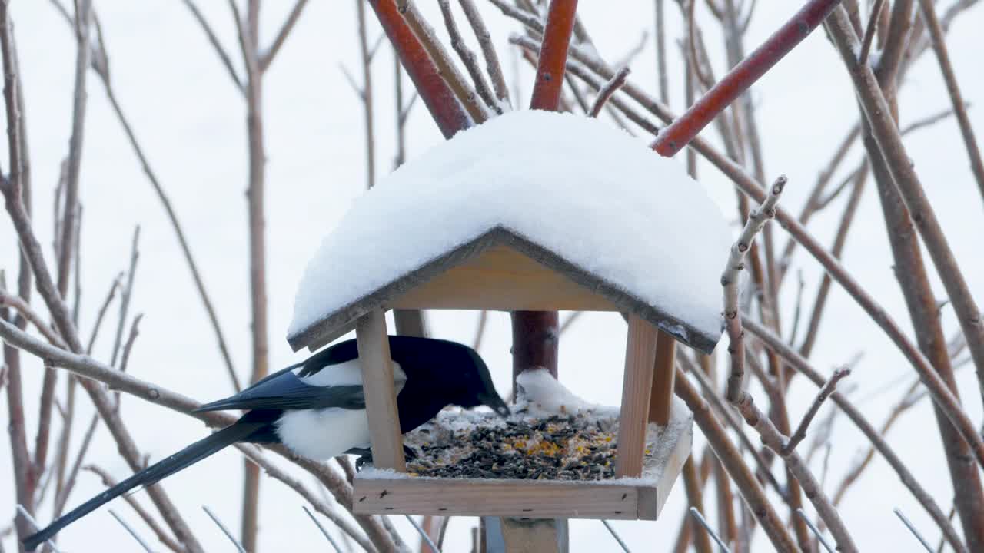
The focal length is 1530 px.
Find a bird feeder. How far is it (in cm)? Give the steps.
Position in the image: (526, 259)
Edges: (294, 347), (724, 223)
Size in the image = sqrt((724 - 294)^2 + (347 - 223)^2) = 448 px
Physical size ≈ 33.4 cm
Distance = focal length * physical size / size in the image = 1530 * 33.4 / 448 = 114.1 cm
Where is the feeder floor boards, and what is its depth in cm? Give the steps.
Position in the image: (533, 483)
Edges: (355, 480), (689, 454)
Size in the image = sqrt((689 - 355)^2 + (480 - 454)^2) = 335 px
Physical size ≈ 26.2 cm
Distance = focal length * physical size / size in the image = 1530 * 26.2 / 335 = 119.7 cm
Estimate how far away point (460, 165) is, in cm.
115.3
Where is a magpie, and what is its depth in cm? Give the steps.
Position in the image: (323, 410)
Edges: (24, 540), (480, 359)
Size in the image = sqrt((480 - 24)^2 + (540 - 359)^2) = 491 px
Physical size ≈ 43.5 cm
Distance = focal length * physical size / size in the image = 1530 * 43.5 / 491 = 135.5 cm
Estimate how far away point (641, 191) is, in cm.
114.2
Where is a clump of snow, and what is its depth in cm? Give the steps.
Position in the image: (536, 205)
Edges: (324, 240), (719, 210)
Size in the image = sqrt((719 - 324)^2 + (240 - 210)^2) = 396 px
Physical size ≈ 29.2 cm
Distance = focal length * physical size / size in the image = 1530 * 29.2 / 396 = 112.8 cm
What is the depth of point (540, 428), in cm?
134.0
